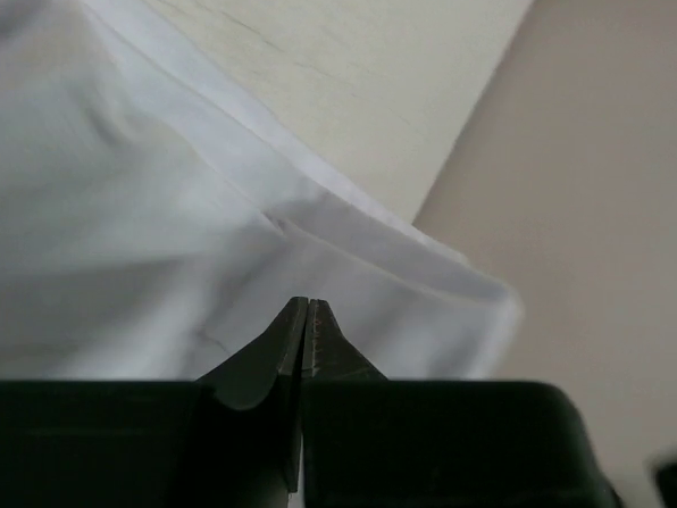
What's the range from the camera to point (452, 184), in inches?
~25.0 inches

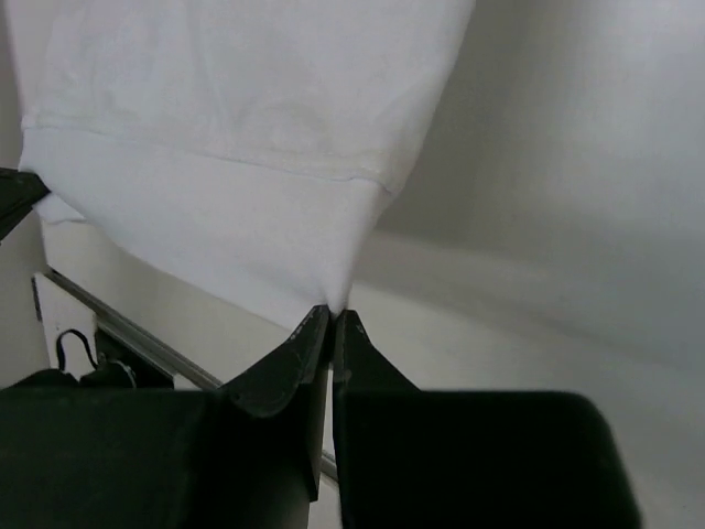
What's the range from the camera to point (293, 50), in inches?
~8.9 inches

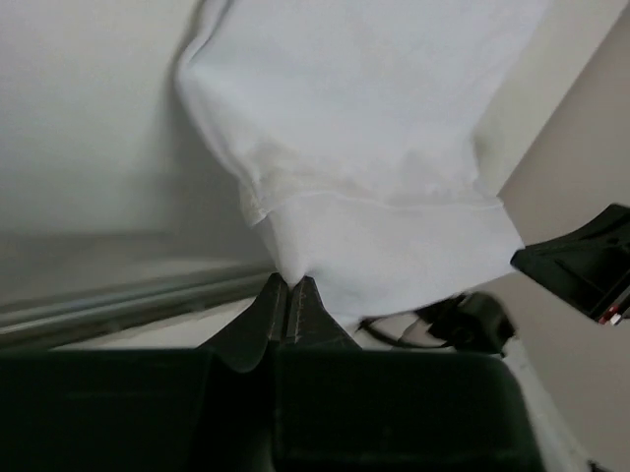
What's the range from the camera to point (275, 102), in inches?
~6.9 inches

